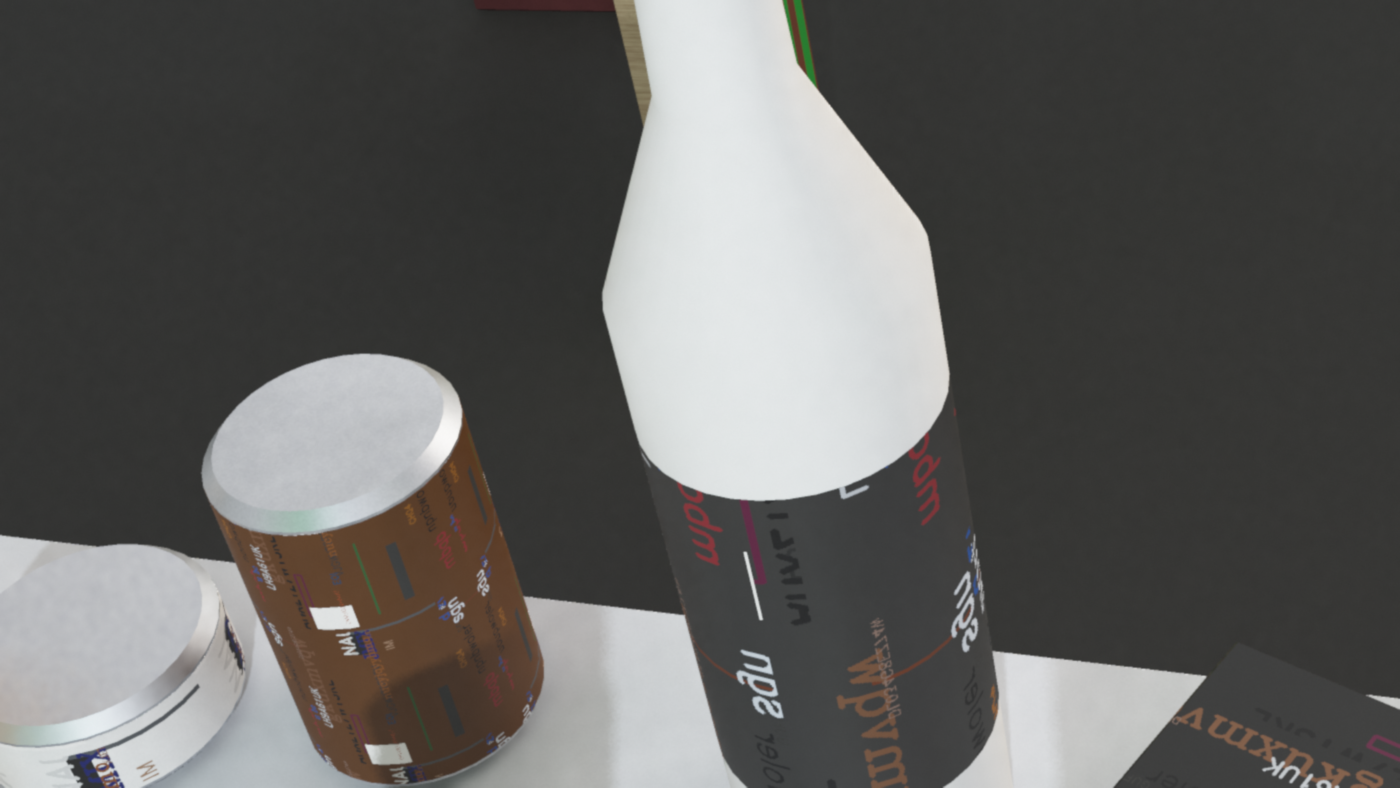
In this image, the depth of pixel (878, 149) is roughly 233.6 centimeters.
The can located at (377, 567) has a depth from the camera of 63.5 centimeters.
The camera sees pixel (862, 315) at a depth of 51.1 centimeters.
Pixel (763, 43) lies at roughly 48.9 centimeters from the camera.
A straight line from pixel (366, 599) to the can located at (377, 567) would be 1.1 centimeters long.
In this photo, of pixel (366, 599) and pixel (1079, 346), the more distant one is pixel (1079, 346).
